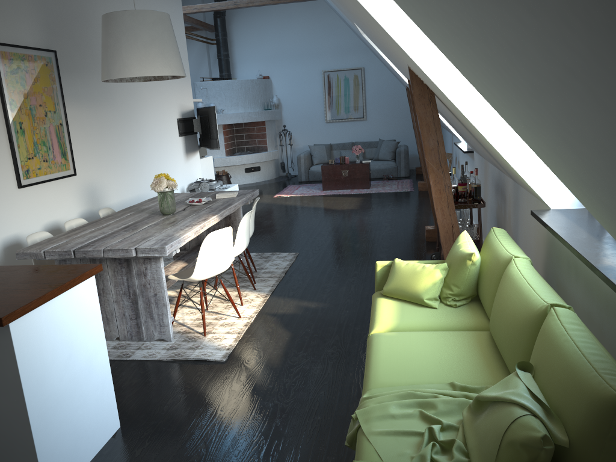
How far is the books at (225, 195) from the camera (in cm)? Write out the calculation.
Endpoints: (215, 195), (237, 193)
True size ≈ 23.0 cm
Size in the image = √((237 - 215)² + (195 - 193)²) = 22 px
Focal length ≈ 530 px
Distance from the camera = focal length · true size / size in the image = 530 · 23.0 / 22 = 554.1 cm
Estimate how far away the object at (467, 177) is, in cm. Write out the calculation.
Endpoints: (466, 162), (467, 198)
True size ≈ 33.7 cm
Size in the image = √((467 - 466)² + (198 - 162)²) = 36 px
Distance from the camera = focal length · true size / size in the image = 530 · 33.7 / 36 = 496.1 cm
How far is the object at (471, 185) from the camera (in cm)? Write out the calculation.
Endpoints: (471, 170), (471, 199)
True size ≈ 25.9 cm
Size in the image = 199 - 170 = 29 px
Distance from the camera = focal length · true size / size in the image = 530 · 25.9 / 29 = 473.3 cm
